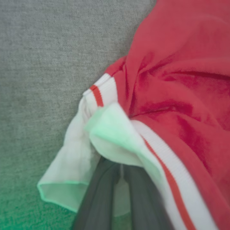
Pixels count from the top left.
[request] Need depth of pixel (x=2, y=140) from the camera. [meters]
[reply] 0.078m.
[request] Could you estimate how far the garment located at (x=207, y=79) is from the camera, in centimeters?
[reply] 12.3cm.
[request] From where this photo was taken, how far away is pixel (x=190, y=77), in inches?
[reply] 4.6in.
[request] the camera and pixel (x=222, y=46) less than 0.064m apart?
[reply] Nope.
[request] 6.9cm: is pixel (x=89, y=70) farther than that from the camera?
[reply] Yep.
